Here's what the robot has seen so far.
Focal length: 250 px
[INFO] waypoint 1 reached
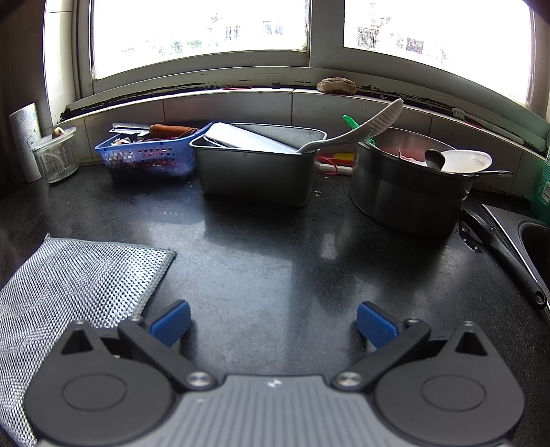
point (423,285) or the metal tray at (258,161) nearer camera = point (423,285)
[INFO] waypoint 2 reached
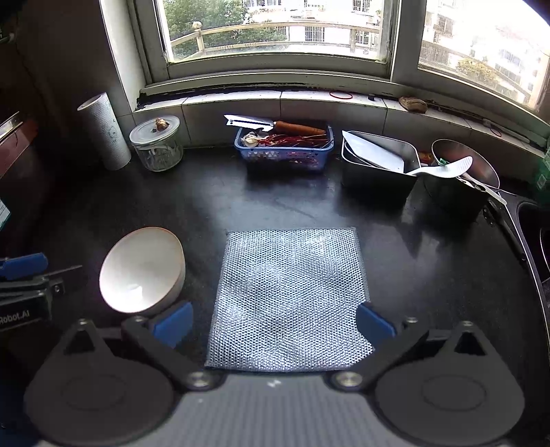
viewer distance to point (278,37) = 40.9 cm
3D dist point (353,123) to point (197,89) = 32.6 cm
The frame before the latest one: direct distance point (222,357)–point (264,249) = 9.7 cm
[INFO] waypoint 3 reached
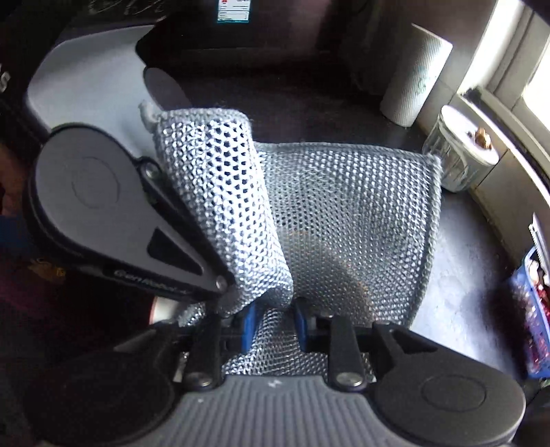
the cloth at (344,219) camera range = 11.5 cm
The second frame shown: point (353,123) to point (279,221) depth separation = 5.7 cm
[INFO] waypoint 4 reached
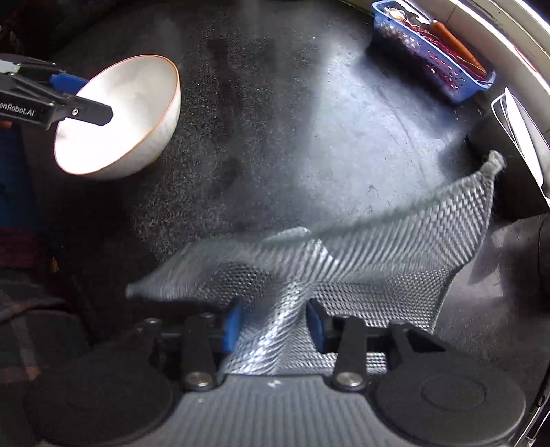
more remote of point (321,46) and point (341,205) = point (321,46)
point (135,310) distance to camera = 16.7 cm
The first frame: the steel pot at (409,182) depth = 19.3 cm
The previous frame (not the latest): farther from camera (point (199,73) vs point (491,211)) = point (199,73)
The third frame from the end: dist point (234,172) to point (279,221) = 14.5 cm
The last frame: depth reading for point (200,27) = 23.5 cm
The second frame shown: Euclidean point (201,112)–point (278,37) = 22.9 cm
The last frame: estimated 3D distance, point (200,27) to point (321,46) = 15.8 cm
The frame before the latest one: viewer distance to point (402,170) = 10.3 cm
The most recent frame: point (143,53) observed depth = 22.6 cm
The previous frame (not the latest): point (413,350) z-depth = 6.7 cm
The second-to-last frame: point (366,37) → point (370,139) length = 26.4 cm
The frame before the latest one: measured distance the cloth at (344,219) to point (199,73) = 38.8 cm
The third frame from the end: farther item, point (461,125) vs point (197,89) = point (197,89)
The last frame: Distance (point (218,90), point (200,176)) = 9.3 cm
